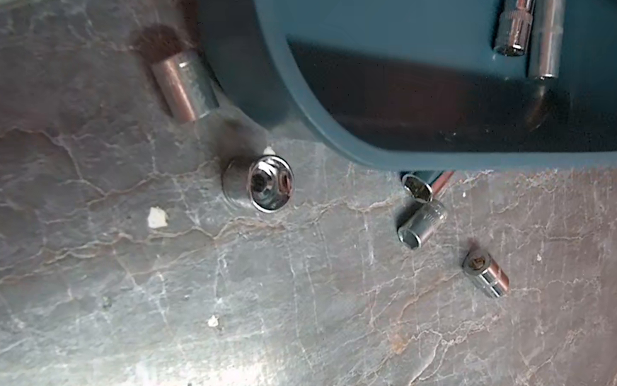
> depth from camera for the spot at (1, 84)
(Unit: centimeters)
14.5
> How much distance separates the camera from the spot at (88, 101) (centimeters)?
15.8
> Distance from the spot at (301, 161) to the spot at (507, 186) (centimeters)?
15.3
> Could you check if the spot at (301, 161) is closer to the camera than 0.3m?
Yes.
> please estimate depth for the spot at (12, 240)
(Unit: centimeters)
14.8
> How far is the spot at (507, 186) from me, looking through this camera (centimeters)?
29.0
